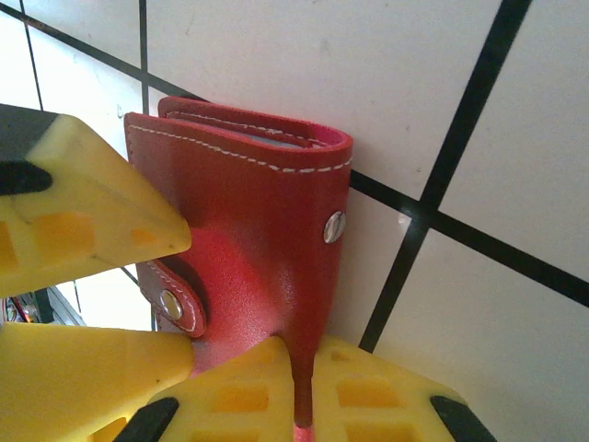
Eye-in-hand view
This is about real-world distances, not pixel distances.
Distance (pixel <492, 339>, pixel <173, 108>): 10.0 centimetres
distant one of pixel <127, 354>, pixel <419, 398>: pixel <127, 354>
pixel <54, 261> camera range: 7.0 centimetres
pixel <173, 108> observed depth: 10.6 centimetres
